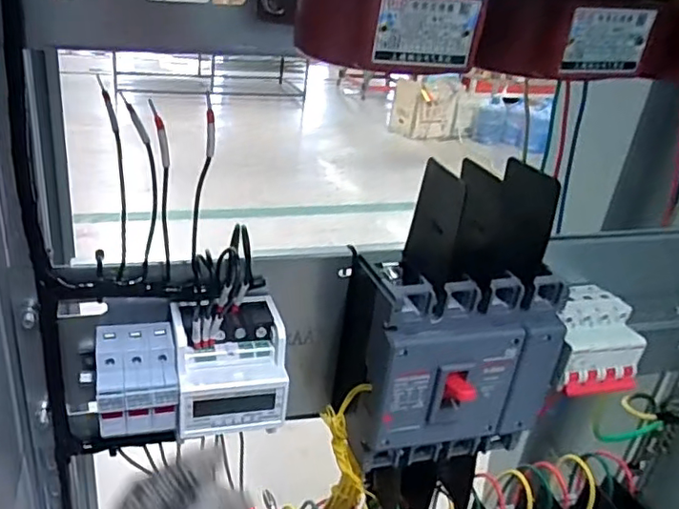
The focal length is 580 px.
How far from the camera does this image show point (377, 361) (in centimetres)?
43.0

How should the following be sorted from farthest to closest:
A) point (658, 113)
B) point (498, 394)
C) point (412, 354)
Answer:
point (658, 113)
point (498, 394)
point (412, 354)

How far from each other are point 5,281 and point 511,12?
0.35 m

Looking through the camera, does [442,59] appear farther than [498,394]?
No

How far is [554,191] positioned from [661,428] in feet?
1.38

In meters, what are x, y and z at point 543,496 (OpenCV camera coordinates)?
(0.213, 0.258, 0.653)

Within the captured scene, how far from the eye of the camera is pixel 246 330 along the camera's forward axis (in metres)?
0.40

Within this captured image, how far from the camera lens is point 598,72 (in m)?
0.31

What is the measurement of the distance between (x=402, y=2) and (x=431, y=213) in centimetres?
18.7

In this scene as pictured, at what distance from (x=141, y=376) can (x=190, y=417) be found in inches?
1.71

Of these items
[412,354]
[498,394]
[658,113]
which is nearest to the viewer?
[412,354]

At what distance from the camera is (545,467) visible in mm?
670

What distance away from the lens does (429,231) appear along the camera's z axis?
424 millimetres

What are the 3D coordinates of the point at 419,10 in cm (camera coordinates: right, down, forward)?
(3.3, -10.6, 25.9)

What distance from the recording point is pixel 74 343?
16.16 inches

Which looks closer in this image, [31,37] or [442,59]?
[442,59]

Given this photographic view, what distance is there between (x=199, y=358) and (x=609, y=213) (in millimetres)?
537

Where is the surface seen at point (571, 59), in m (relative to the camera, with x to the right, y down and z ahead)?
(0.109, -0.094, 0.296)

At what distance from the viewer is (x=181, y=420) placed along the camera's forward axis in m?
0.38

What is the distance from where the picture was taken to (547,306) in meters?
0.45

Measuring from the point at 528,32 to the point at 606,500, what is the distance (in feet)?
1.82

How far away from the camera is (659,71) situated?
345 mm

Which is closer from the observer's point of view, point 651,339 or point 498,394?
point 498,394
